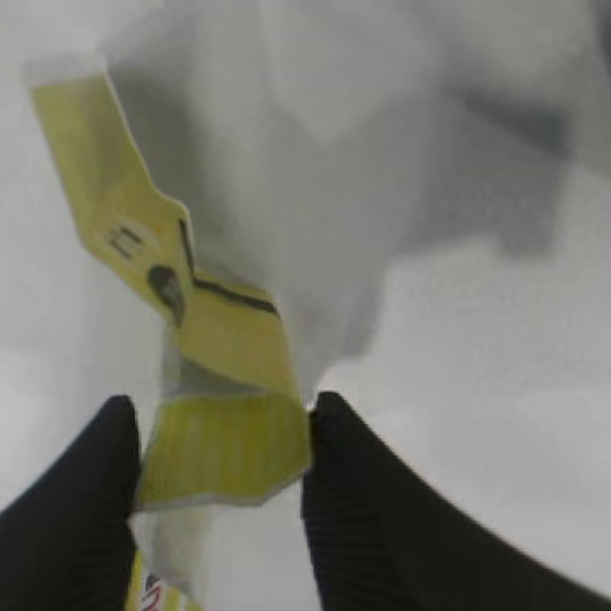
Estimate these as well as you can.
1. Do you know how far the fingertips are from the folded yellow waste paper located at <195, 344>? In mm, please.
roughly 16 millimetres
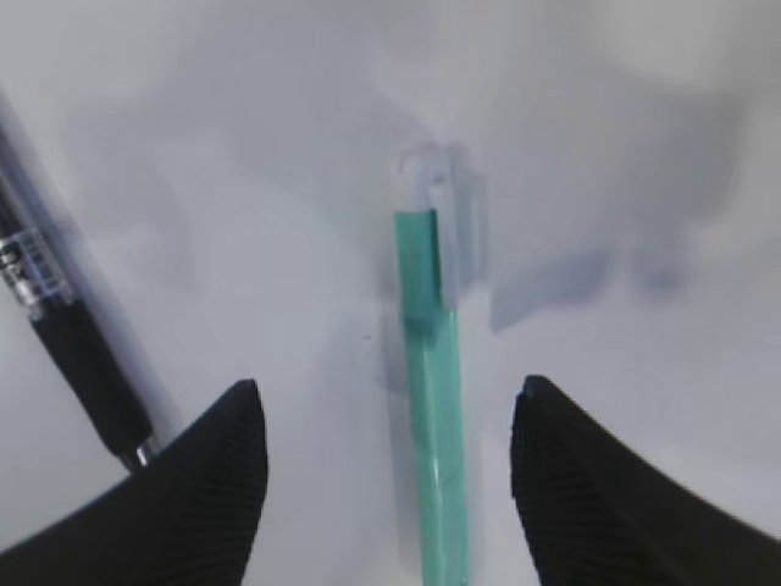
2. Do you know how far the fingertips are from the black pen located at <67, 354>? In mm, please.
roughly 79 millimetres
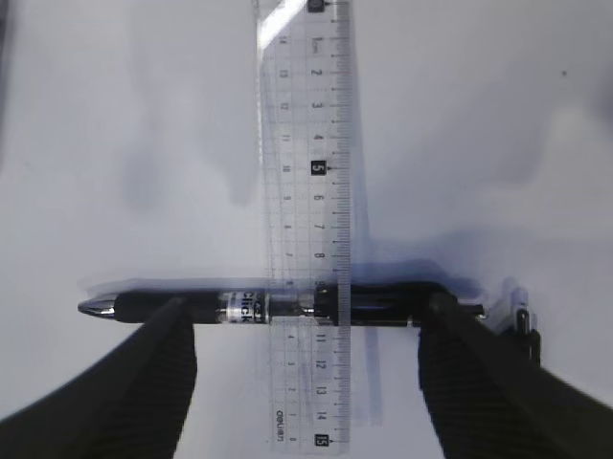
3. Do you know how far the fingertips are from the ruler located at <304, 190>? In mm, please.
roughly 49 millimetres
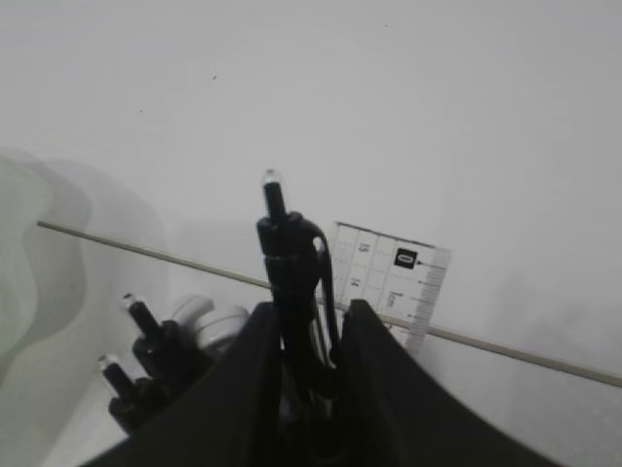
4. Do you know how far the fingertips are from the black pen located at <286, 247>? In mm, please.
roughly 24 millimetres
